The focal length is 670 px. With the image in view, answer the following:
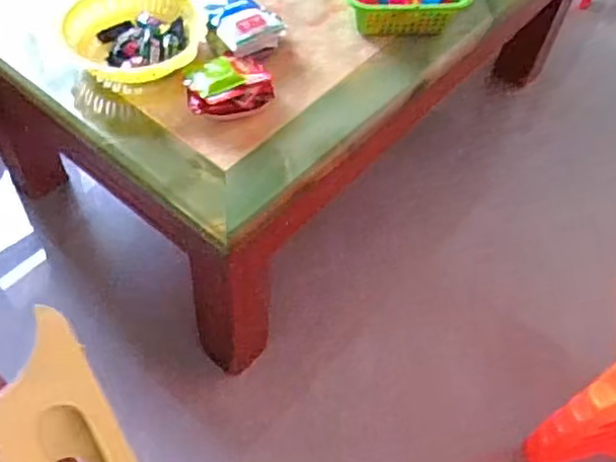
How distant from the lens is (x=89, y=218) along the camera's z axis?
153.1cm

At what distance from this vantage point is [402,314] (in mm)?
1501

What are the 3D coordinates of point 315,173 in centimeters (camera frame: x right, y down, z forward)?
(1.1, -8.8, 103.6)

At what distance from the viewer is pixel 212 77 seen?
1063mm

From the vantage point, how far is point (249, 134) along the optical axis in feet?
3.426

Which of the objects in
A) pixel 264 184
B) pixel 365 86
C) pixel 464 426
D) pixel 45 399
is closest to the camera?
pixel 45 399

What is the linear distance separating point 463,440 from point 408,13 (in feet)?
2.789

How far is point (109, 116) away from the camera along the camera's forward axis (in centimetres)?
110.3

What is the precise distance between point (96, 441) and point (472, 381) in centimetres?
115.7

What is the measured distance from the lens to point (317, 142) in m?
1.050

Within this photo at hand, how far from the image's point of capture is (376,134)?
1.130 meters

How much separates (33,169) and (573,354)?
3.976ft

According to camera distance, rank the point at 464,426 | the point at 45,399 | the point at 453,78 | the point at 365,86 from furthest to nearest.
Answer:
1. the point at 464,426
2. the point at 453,78
3. the point at 365,86
4. the point at 45,399

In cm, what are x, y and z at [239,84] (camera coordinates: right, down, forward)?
(-10.7, -22.8, 104.2)

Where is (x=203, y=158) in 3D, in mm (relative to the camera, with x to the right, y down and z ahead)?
(-162, -112, 1027)

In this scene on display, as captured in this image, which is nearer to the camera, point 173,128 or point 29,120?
point 173,128

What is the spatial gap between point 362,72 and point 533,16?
2.200ft

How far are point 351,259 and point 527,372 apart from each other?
1.336 feet

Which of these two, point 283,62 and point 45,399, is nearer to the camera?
point 45,399

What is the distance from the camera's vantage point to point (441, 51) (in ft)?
3.964

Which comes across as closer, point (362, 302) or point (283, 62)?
point (283, 62)

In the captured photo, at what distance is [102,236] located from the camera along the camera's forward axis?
1.528 metres

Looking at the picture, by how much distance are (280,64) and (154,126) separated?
0.785 ft
